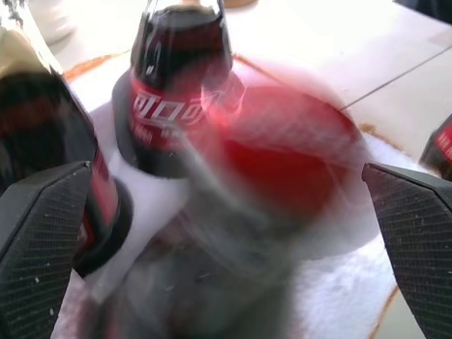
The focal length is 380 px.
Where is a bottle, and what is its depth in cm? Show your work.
Position in the image: (181, 46)
Edge pixels: (137, 33), (230, 52)
Span in pixels = √((230 − 137)² + (52 − 33)²) = 95 px
Real span ≈ 4.6 cm
Distance from the camera = focal length × real span / span in pixels = 380 × 4.6 / 95 = 18.4 cm
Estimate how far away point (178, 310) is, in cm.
15.0
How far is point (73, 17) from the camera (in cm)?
45.9
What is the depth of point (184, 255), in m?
0.167
